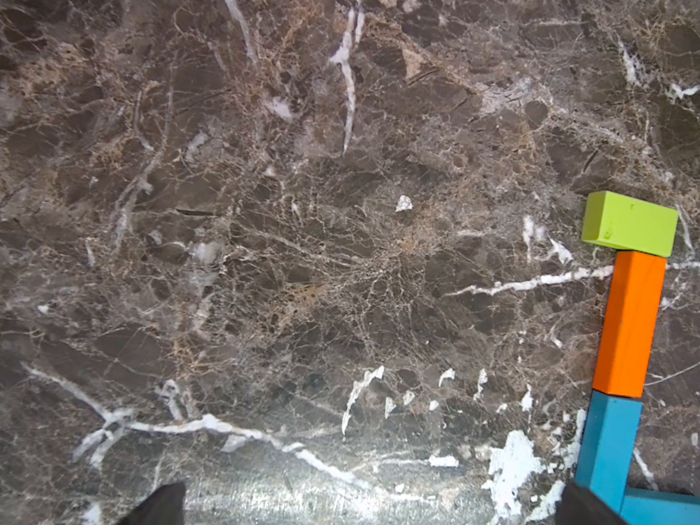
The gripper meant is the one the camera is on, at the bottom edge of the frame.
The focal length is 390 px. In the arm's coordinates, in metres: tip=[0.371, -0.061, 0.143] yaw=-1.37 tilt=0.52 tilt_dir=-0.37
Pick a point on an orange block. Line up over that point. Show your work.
Orange block: at (638, 274)
Going straight down, the gripper lands at: (304, 374)
Gap right in the picture ≈ 0.214 m
Gap up in the picture ≈ 0.050 m
Picture right, in the arm's axes = (cos(yaw), sin(yaw)) = (cos(-1.37), sin(-1.37)) = (0.199, -0.980)
Picture up, in the arm's axes = (-sin(yaw), cos(yaw)) = (0.980, 0.199)
Move = gap right · picture right + gap up · picture up = 0.214 · (0.199, -0.980) + 0.050 · (0.980, 0.199) = (0.092, -0.200) m
Goal = tip + move = (0.371, -0.061) + (0.092, -0.200) = (0.463, -0.261) m
Distance to move = √(0.092² + (-0.200)²) = 0.220 m
Lined up before moving (within 0.02 m)? 0.220 ≥ 0.02, so no
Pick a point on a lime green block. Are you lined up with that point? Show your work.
Lime green block: at (626, 223)
Going straight down, the gripper lands at: (304, 374)
Gap right in the picture ≈ 0.203 m
Gap up in the picture ≈ 0.081 m
Picture right, in the arm's axes = (cos(yaw), sin(yaw)) = (cos(-1.37), sin(-1.37)) = (0.199, -0.980)
Picture up, in the arm's axes = (-sin(yaw), cos(yaw)) = (0.980, 0.199)
Move = gap right · picture right + gap up · picture up = 0.203 · (0.199, -0.980) + 0.081 · (0.980, 0.199) = (0.120, -0.183) m
Goal = tip + move = (0.371, -0.061) + (0.120, -0.183) = (0.491, -0.244) m
Distance to move = √(0.120² + (-0.183)²) = 0.219 m
Lined up (within 0.02 m)? 0.219 ≥ 0.02, so no
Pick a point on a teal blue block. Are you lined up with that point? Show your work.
Teal blue block: at (614, 414)
Going straight down, the gripper lands at: (304, 374)
Gap right in the picture ≈ 0.202 m
Gap up in the picture ≈ -0.037 m
Picture right, in the arm's axes = (cos(yaw), sin(yaw)) = (cos(-1.37), sin(-1.37)) = (0.199, -0.980)
Picture up, in the arm's axes = (-sin(yaw), cos(yaw)) = (0.980, 0.199)
Move = gap right · picture right + gap up · picture up = 0.202 · (0.199, -0.980) + (-0.037) · (0.980, 0.199) = (0.004, -0.205) m
Goal = tip + move = (0.371, -0.061) + (0.004, -0.205) = (0.375, -0.266) m
Distance to move = √(0.004² + (-0.205)²) = 0.205 m
Lined up (within 0.02 m)? 0.205 ≥ 0.02, so no
